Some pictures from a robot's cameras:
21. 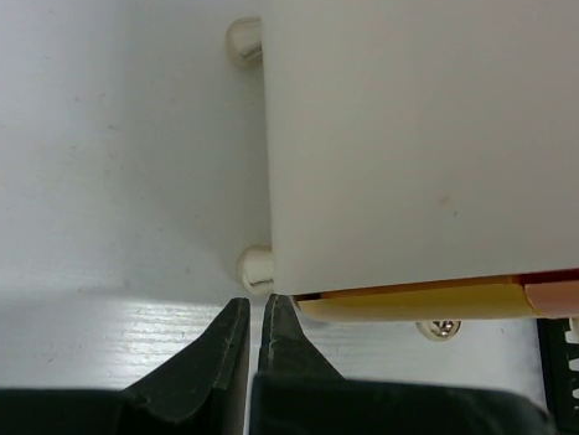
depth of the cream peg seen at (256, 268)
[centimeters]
23.9 cm

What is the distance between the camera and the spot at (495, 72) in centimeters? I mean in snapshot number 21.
11.1 cm

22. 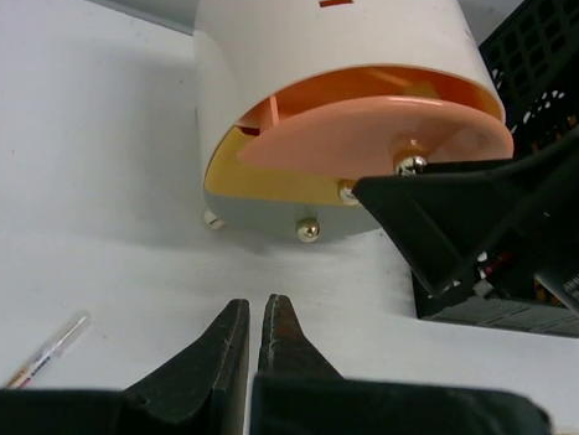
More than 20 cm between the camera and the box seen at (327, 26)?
yes

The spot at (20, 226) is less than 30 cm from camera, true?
no

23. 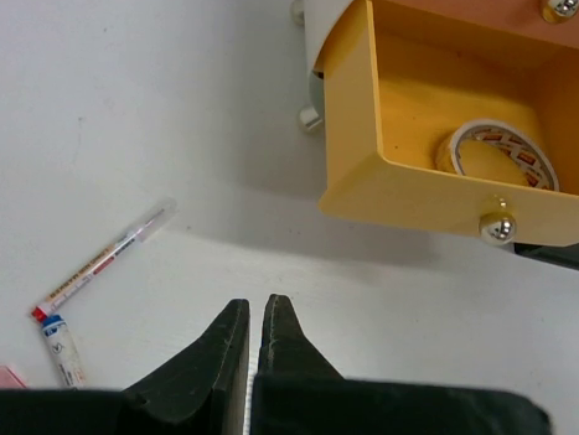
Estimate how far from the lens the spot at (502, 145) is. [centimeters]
39.3 cm

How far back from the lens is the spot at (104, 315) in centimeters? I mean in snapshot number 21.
21.4 cm

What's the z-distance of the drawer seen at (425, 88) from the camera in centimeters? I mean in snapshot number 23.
39.2 cm

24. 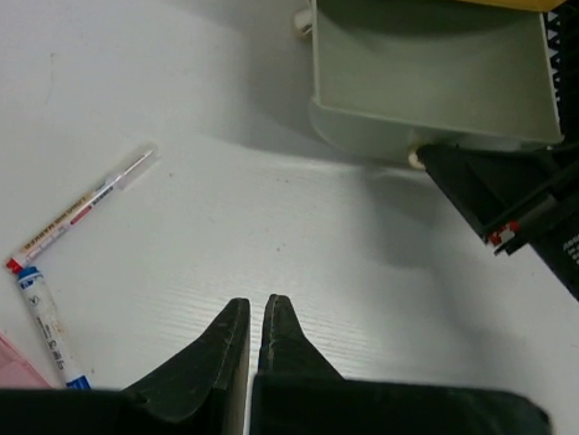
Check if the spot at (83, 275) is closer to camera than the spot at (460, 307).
yes

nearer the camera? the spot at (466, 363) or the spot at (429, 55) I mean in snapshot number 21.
the spot at (429, 55)

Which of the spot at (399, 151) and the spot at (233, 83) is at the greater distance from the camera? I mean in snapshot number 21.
the spot at (233, 83)

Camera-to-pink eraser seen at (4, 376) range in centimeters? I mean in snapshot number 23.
29.8 cm

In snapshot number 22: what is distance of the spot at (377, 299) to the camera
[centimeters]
52.5 cm

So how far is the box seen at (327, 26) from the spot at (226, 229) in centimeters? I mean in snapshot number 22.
23.8 cm

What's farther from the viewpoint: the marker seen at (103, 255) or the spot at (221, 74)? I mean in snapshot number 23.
the spot at (221, 74)

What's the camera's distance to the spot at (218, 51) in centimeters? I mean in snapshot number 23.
46.0 cm

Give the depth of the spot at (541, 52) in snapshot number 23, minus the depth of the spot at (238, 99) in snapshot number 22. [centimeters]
9.6 cm

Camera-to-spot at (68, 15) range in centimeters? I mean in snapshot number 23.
42.1 cm

